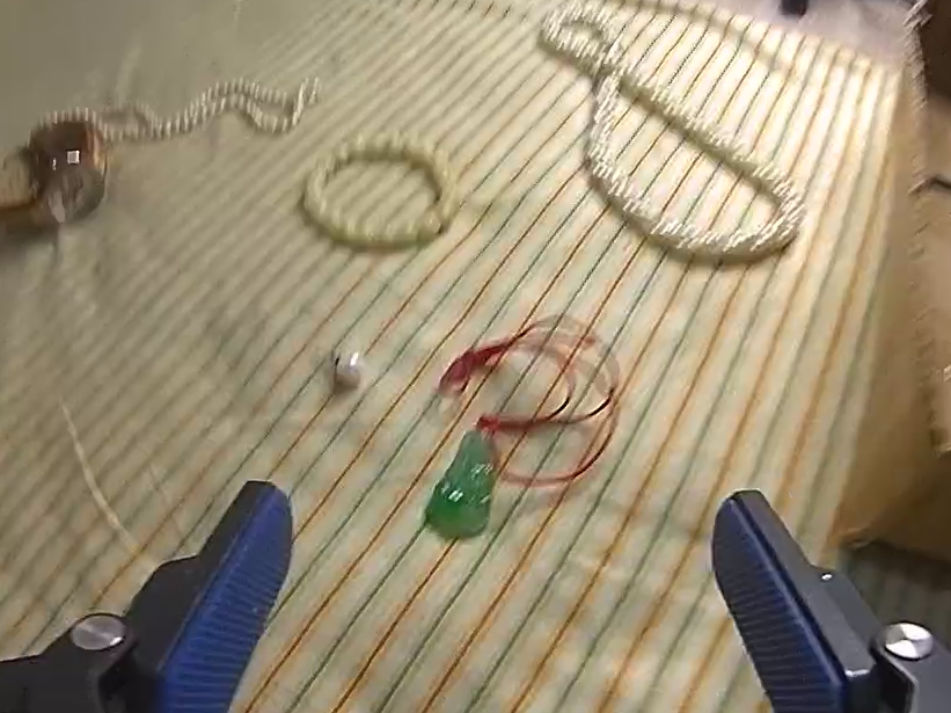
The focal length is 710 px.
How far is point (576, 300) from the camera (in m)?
0.231
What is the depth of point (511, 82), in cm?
30.7
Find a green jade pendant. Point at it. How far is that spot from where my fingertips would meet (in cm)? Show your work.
Where the fingertips would meet: pixel (503, 499), depth ≈ 12.9 cm
Green jade pendant: pixel (456, 513), depth ≈ 19.0 cm
Ahead = object depth − fingertip depth = 19.0 − 12.9 = 6.1 cm
Right of the fingertips ≈ -1.2 cm
Down from the fingertips ≈ 2.1 cm
Straight-line distance = √(ahead² + right² + down²) = √(6.1² + (-1.2)² + 2.1²) = 6.6 cm
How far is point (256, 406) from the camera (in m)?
0.212
